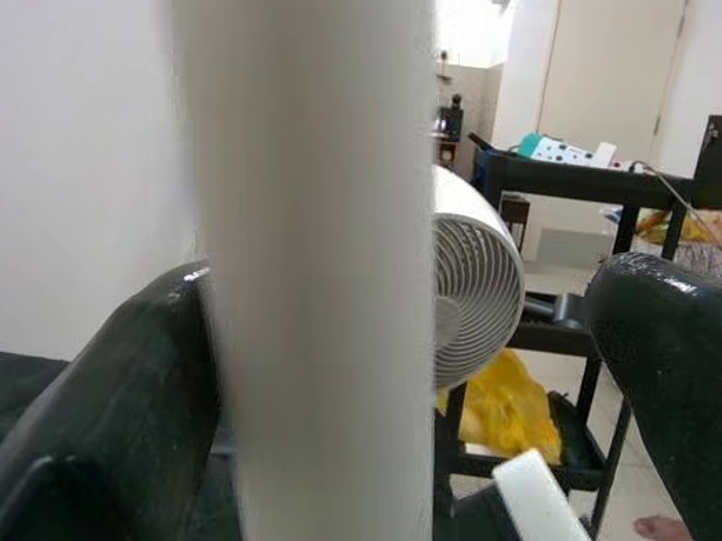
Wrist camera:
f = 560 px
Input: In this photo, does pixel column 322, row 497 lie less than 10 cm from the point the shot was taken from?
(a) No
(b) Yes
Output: (b)
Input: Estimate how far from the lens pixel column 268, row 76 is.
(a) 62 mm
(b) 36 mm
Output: (a)
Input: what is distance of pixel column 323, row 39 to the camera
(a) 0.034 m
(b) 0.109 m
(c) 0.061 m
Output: (c)
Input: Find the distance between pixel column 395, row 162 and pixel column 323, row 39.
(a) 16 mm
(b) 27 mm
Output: (a)
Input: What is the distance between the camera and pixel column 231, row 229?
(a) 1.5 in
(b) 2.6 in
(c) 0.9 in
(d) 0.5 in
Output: (b)
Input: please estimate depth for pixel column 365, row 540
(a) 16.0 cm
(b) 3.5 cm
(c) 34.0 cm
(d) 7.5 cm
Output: (d)
